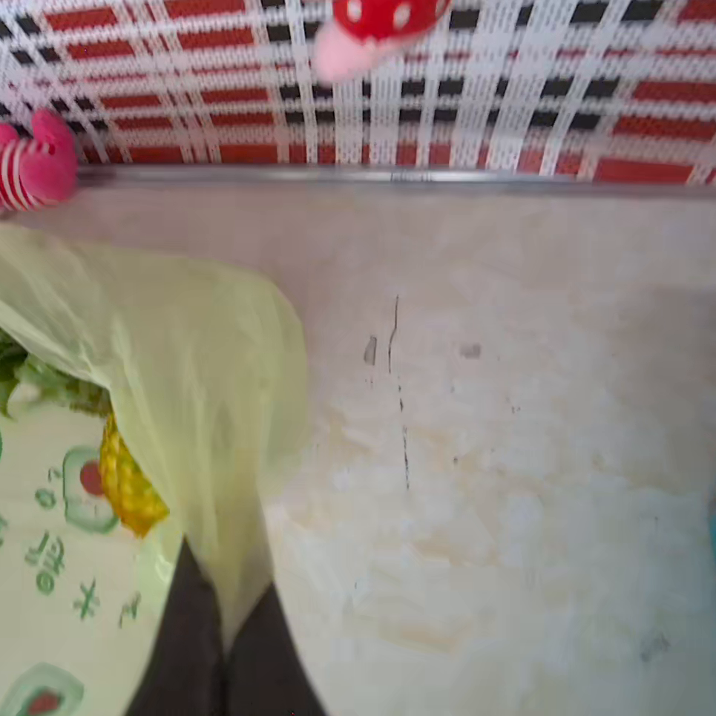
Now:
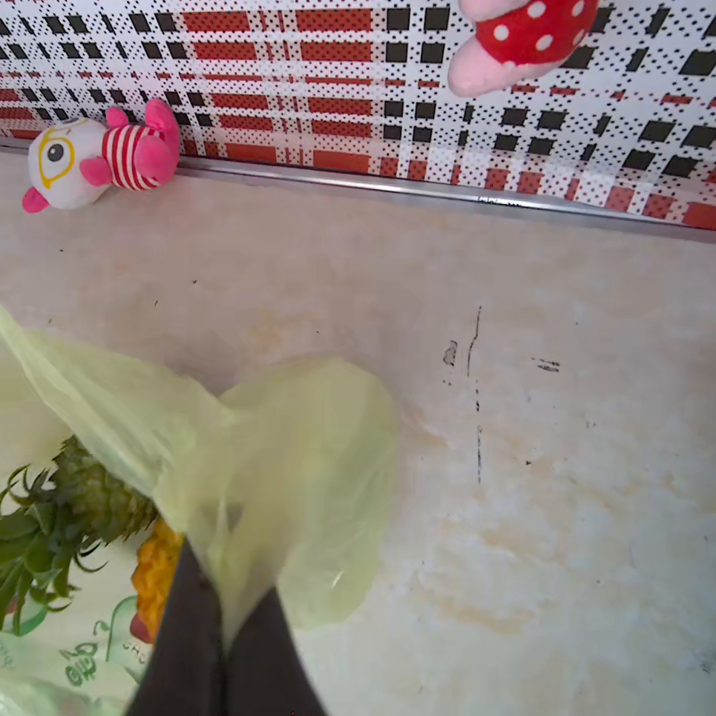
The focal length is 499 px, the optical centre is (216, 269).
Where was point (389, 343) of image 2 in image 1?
[308, 347]
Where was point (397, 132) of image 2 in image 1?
[299, 117]
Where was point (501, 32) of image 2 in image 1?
[355, 6]
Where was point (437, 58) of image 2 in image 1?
[314, 38]
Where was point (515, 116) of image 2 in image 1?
[413, 88]
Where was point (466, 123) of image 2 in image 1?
[366, 101]
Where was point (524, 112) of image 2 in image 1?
[421, 83]
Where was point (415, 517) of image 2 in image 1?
[345, 536]
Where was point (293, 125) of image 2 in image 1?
[192, 120]
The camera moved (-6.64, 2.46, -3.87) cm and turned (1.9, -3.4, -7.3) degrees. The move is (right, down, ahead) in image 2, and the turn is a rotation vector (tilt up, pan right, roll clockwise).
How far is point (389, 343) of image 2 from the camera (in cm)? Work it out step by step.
In image 1: (308, 347)
Lens distortion: small
Without the rotation = (308, 347) rotated by (-1.9, 3.4, 7.3) degrees = (328, 378)
Parallax in x = 328 - 389 = -61 px
Pixels from centre = 328 - 216 = 112 px
Depth = (focal length · move right - pixels from centre · move ahead) / parallax = (499 · (-6.64) - 112 · (-3.87)) / (-61) = (-3313.36 - (-433.44)) / (-61) = -2879.92 / (-61) = 47.2 cm
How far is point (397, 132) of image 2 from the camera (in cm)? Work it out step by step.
In image 1: (299, 117)
Lens distortion: small, but non-square pixels can throw off triangulation
Depth by eye ≈ 53.9 cm
